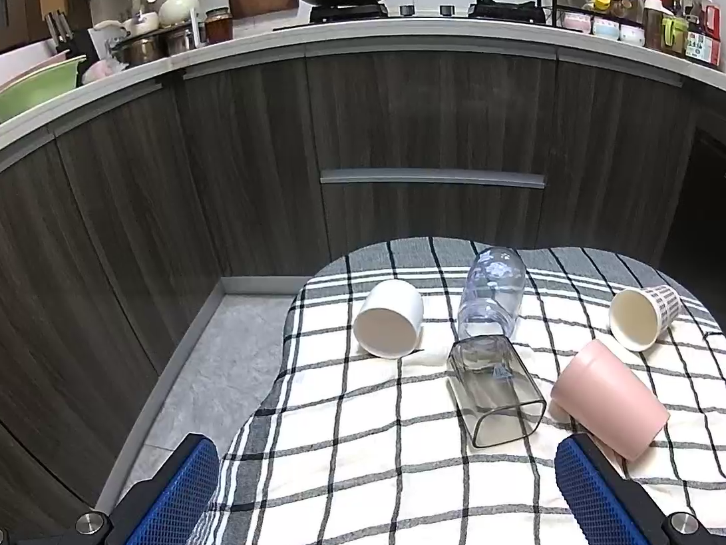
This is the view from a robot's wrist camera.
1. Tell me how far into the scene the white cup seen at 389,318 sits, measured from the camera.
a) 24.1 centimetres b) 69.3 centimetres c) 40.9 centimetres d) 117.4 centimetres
c) 40.9 centimetres
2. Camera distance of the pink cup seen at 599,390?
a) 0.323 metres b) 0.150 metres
a) 0.323 metres
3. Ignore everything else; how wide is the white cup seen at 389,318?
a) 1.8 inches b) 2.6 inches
b) 2.6 inches
